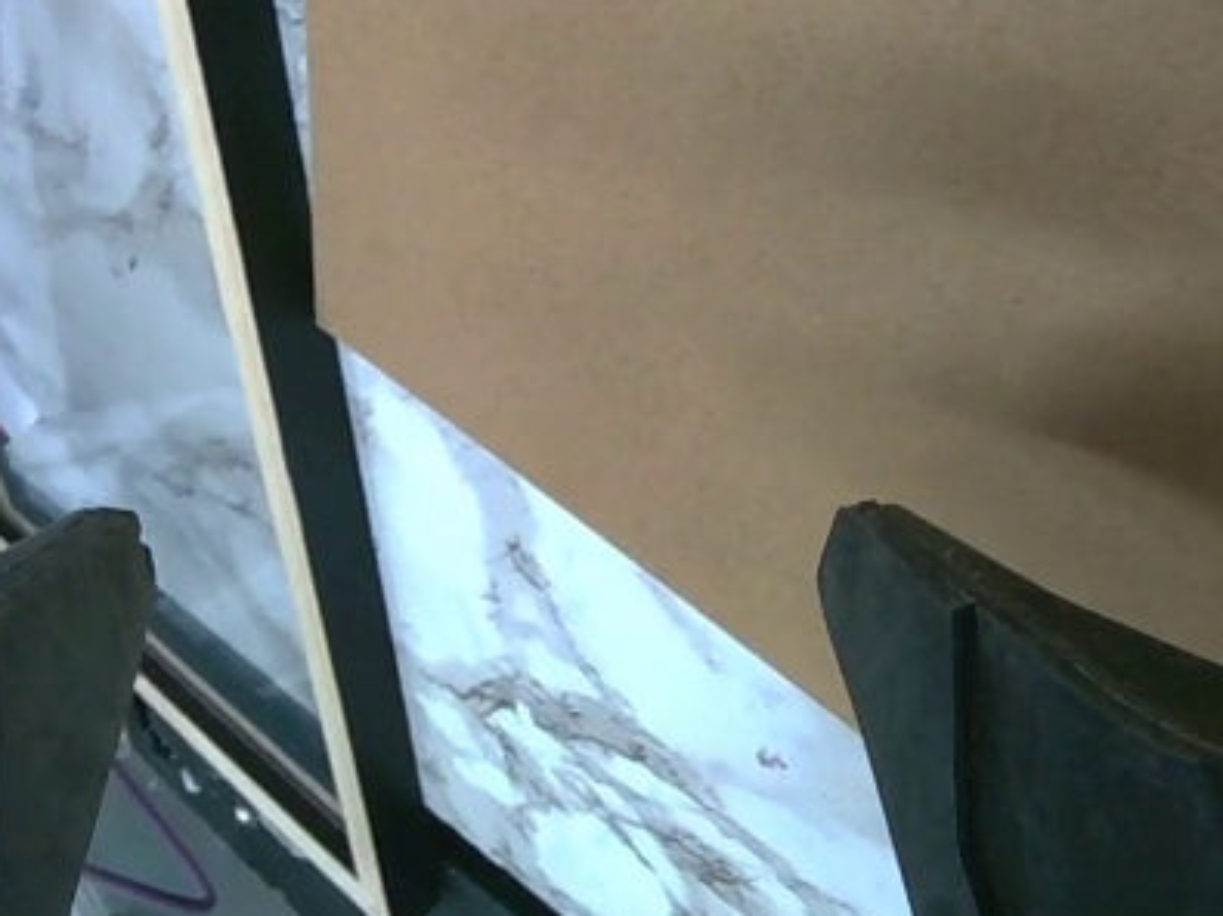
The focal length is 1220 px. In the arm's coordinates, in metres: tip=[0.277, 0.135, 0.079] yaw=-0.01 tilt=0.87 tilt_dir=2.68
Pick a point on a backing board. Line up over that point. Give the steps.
Backing board: pixel (930, 85)
Going straight down, the gripper lands at: (809, 345)
Error right in the picture ≈ 0.014 m
Error up in the picture ≈ 0.044 m
Picture right, in the arm's axes = (cos(yaw), sin(yaw)) = (cos(-0.01), sin(-0.01)) = (1.000, -0.010)
Picture up, in the arm's axes = (-sin(yaw), cos(yaw)) = (0.010, 1.000)
Move = error right × picture right + error up × picture up = 0.014 × (1.000, -0.010) + 0.044 × (0.010, 1.000) = (0.014, 0.044) m
Target = tip + move = (0.277, 0.135) + (0.014, 0.044) = (0.291, 0.179) m
Distance to move = √(0.014² + 0.044²) = 0.046 m
Lined up before moving (within 0.02 m)? 0.046 ≥ 0.02, so no
